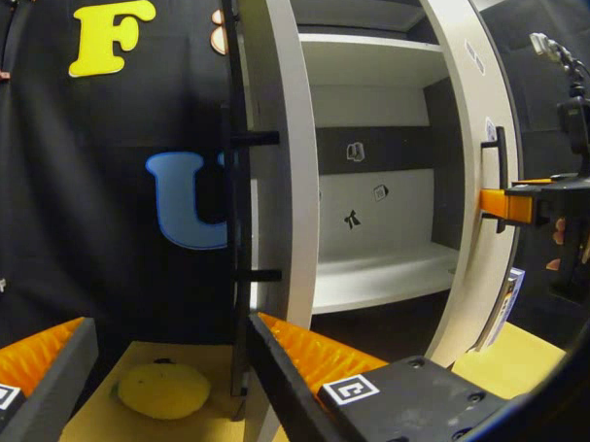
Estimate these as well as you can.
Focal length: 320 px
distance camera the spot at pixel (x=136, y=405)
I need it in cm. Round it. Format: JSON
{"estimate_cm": 49}
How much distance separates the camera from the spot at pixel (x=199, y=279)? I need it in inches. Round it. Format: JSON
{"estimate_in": 36}
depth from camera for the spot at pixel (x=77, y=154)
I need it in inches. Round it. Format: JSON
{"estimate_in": 28}
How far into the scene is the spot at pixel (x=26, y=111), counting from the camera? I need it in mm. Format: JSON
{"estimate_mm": 594}
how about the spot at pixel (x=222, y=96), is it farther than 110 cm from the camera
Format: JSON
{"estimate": false}
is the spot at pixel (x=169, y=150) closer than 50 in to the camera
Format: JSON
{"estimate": true}
